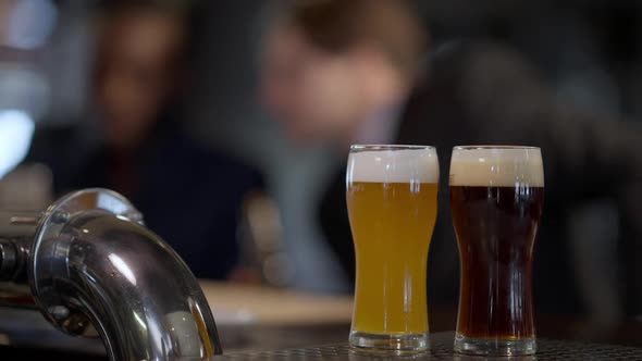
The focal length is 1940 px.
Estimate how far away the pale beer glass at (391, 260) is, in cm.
152.1
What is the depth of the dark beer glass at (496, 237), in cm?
151.1
